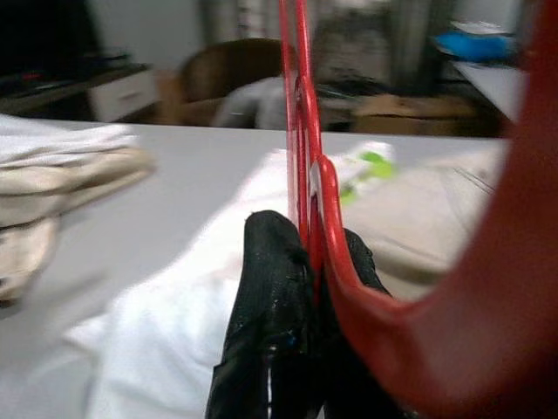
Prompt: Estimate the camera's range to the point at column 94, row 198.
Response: 0.486m.

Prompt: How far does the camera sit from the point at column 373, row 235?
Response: Roughly 0.245m.

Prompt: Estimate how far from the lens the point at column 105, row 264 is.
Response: Around 0.373m.

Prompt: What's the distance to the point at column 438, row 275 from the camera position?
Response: That's 0.216m.

